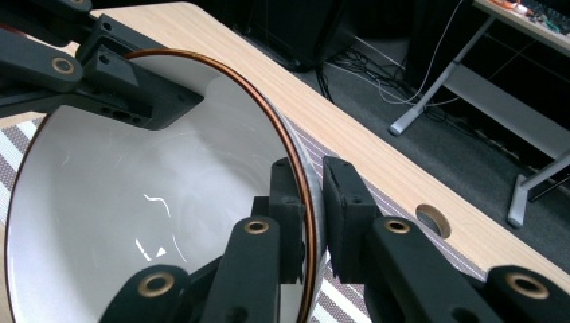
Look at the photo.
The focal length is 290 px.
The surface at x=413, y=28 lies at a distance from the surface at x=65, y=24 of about 215.5 cm.
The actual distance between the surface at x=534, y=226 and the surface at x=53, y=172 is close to 205.1 cm.
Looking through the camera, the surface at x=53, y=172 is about 11.1 cm away.
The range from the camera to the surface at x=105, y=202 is 13.4 cm.
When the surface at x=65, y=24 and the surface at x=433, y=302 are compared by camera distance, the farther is the surface at x=65, y=24.
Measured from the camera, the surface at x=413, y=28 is 187.7 cm away.
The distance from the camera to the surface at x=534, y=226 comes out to 154.8 cm.
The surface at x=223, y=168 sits 13.1 cm from the camera.
